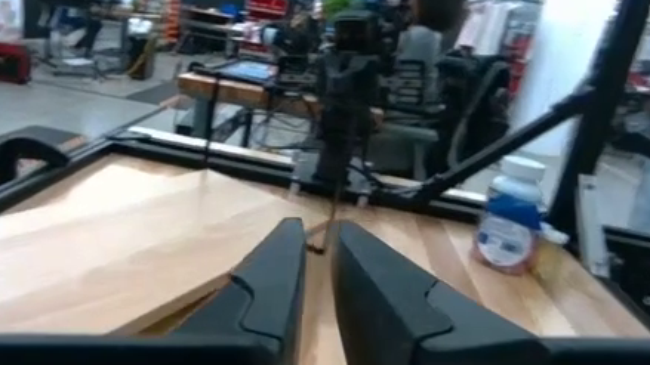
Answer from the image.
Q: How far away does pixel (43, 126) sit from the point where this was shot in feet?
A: Approx. 11.1 feet.
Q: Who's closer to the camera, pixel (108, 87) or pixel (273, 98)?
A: Pixel (273, 98).
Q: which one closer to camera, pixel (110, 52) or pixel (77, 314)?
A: Pixel (77, 314).
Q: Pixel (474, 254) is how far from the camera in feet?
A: Approx. 2.2 feet.
